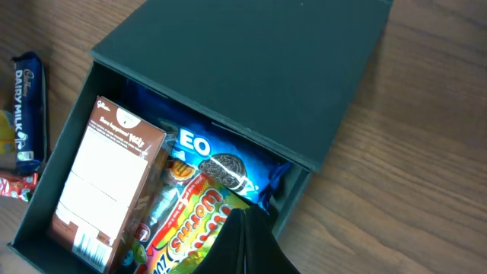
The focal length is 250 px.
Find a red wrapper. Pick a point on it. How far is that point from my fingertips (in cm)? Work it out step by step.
Where the fingertips would meet: pixel (240, 226), depth ~ 9.5 cm
Red wrapper: pixel (17, 186), depth ~ 28.6 cm
Forward = object depth - fingertip depth = 28.6 - 9.5 = 19.1 cm
Right of the fingertips ~ -26.1 cm
Down from the fingertips ~ 2.4 cm
Distance = sqrt(forward**2 + right**2 + down**2) = sqrt(19.1**2 + (-26.1)**2 + 2.4**2) = 32.4 cm
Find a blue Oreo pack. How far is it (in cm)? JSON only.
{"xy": [229, 158], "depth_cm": 20.8}
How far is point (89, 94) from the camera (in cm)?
21.1
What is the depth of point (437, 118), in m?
0.216
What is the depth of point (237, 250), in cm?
6.3
